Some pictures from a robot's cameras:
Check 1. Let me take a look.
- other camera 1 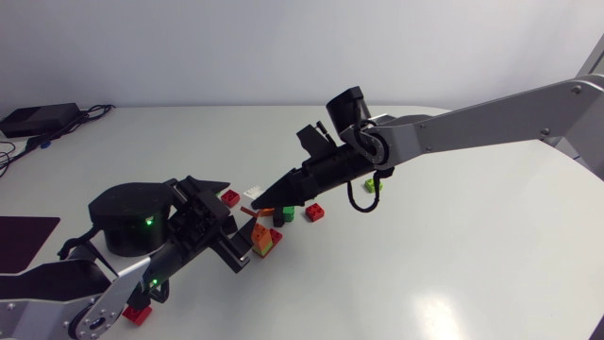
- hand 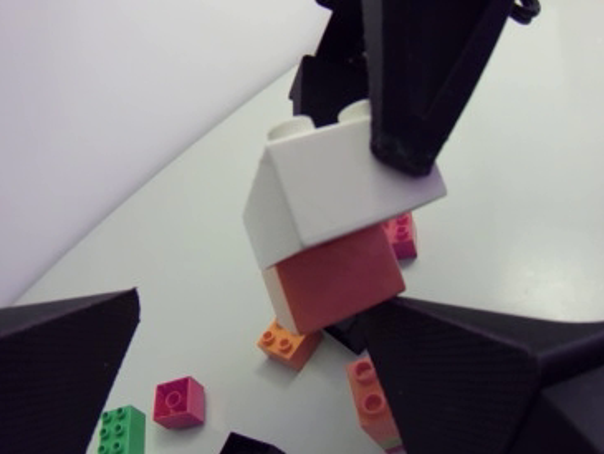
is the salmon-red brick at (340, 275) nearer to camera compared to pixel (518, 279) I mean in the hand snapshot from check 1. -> yes
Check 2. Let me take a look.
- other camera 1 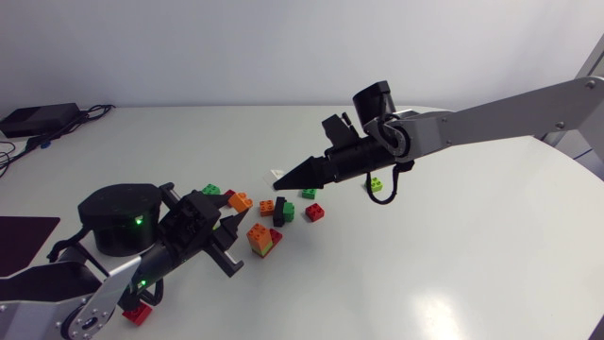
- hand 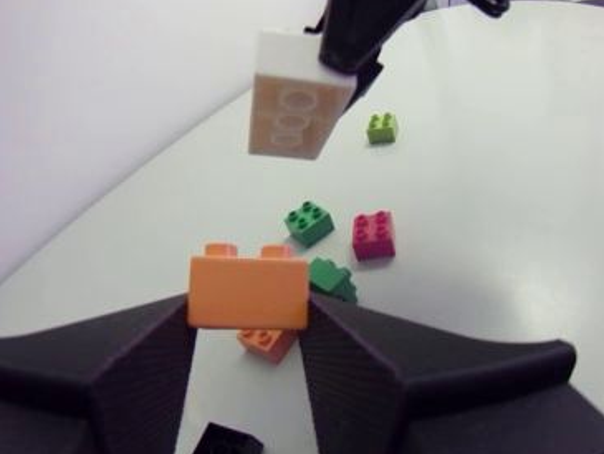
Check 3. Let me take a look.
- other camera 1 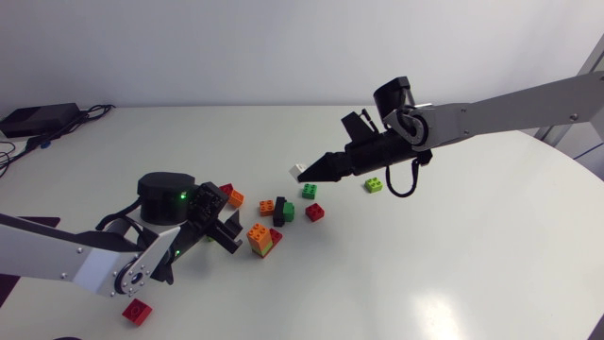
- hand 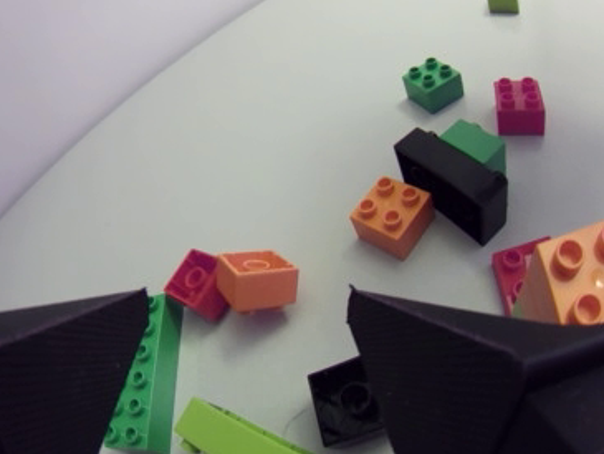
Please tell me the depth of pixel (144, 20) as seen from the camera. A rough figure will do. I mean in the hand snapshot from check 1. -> I'd estimate 58 centimetres.
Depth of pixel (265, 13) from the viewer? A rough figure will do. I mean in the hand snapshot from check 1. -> 75 centimetres.
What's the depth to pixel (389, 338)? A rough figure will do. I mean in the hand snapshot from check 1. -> I'd say 10 centimetres.
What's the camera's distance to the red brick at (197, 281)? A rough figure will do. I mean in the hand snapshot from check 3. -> That's 21 centimetres.
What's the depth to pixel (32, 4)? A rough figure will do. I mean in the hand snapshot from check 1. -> Around 43 centimetres.
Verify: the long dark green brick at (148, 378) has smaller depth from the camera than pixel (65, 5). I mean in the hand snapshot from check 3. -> yes
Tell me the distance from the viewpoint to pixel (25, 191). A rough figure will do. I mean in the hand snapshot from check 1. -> I'd say 52 centimetres.
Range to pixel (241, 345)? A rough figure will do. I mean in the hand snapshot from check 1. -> Its depth is about 28 centimetres.
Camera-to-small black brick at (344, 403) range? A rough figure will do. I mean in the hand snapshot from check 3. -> About 13 centimetres.
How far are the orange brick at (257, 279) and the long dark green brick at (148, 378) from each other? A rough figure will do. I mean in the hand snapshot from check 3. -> 8 centimetres or so.
